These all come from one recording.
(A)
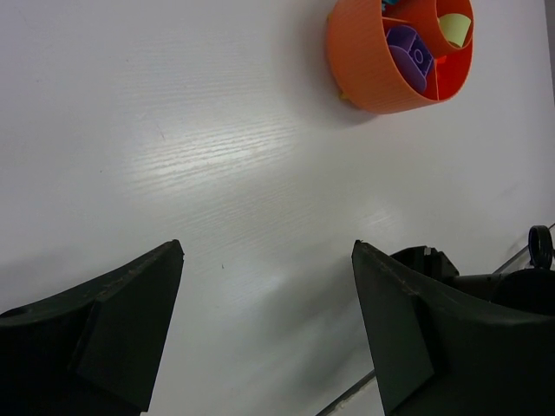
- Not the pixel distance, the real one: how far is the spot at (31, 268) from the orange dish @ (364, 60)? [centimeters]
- 32.9 centimetres
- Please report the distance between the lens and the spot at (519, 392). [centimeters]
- 5.1 centimetres
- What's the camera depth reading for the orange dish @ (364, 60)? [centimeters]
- 32.3 centimetres
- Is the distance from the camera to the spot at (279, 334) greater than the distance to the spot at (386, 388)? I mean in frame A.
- yes
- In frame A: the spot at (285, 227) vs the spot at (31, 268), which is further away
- the spot at (285, 227)
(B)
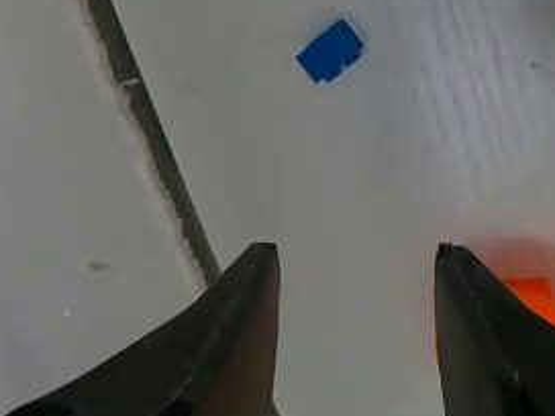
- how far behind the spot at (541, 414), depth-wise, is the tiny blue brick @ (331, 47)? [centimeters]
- 14.7 centimetres
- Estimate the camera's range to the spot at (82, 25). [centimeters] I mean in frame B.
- 25.6 centimetres
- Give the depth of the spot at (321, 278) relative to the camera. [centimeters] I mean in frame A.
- 38.5 centimetres
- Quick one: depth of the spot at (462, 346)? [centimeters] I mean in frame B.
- 11.1 centimetres
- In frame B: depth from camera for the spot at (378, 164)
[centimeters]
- 23.3 centimetres
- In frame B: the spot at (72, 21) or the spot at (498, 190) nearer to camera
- the spot at (498, 190)
